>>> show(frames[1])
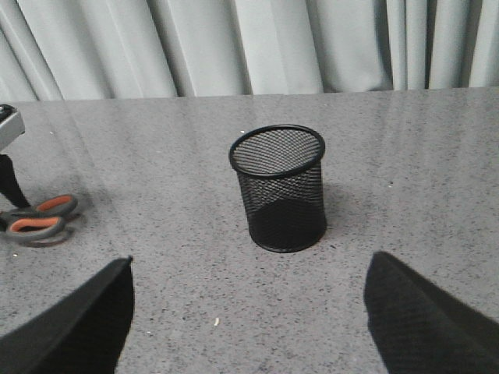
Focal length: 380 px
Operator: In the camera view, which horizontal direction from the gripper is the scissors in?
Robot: Left.
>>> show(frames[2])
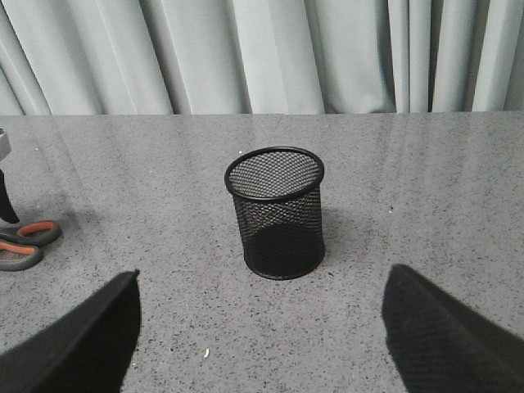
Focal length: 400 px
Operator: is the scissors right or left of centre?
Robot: Left.
